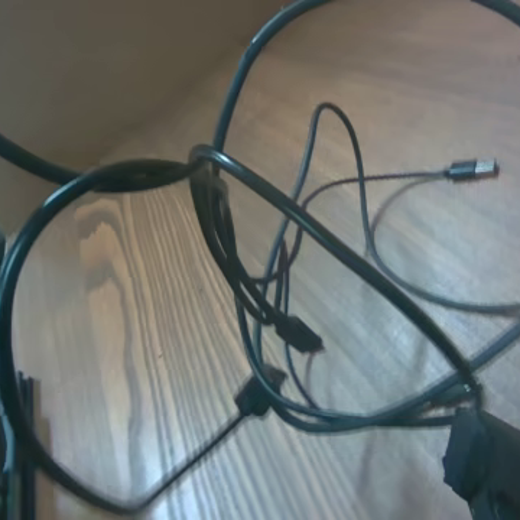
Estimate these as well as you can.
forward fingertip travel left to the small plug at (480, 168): 0.267 m
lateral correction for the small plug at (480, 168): right
